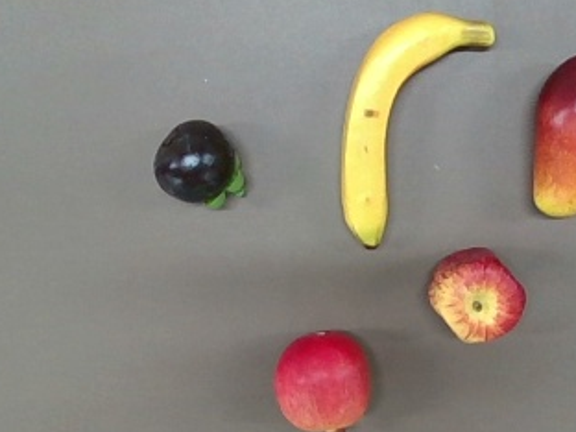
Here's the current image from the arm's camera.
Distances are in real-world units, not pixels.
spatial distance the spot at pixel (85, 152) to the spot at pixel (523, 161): 35.1 centimetres
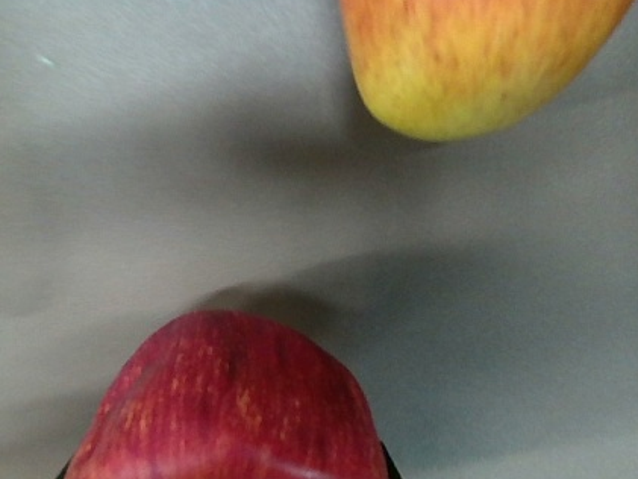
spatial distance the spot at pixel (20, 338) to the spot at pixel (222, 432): 9.4 centimetres
